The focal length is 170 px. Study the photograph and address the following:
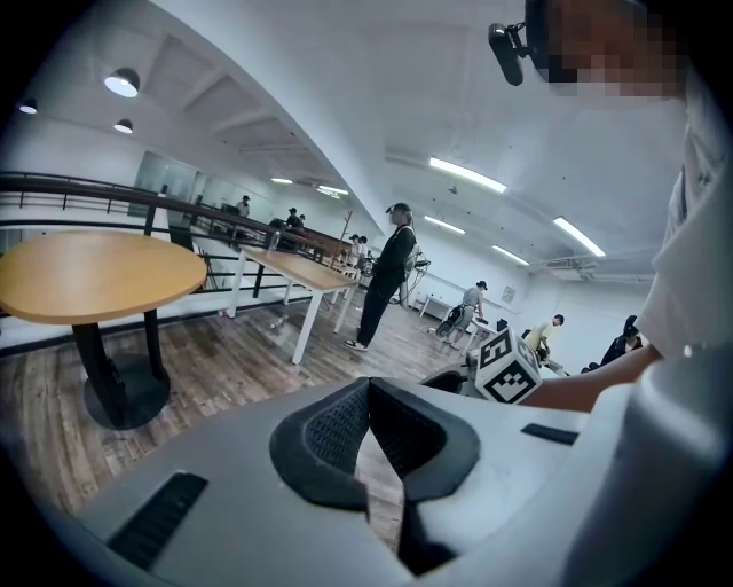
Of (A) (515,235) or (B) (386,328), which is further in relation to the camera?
(A) (515,235)

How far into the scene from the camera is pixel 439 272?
557.7 centimetres

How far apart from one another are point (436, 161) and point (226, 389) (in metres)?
3.43

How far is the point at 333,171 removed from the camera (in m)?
2.29

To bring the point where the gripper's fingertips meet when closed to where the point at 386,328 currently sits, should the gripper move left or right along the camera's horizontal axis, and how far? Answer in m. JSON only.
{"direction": "right", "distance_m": 0.350}

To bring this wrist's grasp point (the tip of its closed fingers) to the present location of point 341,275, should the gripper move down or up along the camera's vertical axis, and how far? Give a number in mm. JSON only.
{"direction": "up", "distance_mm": 263}

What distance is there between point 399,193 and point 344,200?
1.73m

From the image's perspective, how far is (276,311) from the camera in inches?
83.22

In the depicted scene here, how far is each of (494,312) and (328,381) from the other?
624.8 centimetres

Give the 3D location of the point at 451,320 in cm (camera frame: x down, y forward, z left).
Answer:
(64.8, 382.3, -198.7)

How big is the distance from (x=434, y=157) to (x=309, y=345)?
3012mm

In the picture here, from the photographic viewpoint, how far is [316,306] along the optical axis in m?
1.30

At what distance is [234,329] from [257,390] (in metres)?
0.75

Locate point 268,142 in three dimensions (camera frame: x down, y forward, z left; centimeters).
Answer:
(-438.4, 368.9, 287.9)

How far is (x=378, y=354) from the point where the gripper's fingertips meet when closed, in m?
2.18

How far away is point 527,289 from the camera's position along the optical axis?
4.97 metres

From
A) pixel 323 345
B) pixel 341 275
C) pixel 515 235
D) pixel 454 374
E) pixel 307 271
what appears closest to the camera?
pixel 454 374

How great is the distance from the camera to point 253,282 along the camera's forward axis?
2131 mm

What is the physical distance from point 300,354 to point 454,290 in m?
5.47

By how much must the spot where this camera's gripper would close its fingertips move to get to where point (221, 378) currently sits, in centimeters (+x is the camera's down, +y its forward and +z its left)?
(52.2, 77.6, 98.3)

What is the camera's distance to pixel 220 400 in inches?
29.40

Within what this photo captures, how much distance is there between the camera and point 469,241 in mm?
5287

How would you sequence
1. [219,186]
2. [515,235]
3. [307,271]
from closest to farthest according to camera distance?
[307,271] → [515,235] → [219,186]

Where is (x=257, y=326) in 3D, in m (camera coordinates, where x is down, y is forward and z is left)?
(0.349, 1.628, 1.159)

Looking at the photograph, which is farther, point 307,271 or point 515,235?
point 515,235

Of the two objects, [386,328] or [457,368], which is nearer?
[457,368]

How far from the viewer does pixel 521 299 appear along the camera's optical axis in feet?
16.56
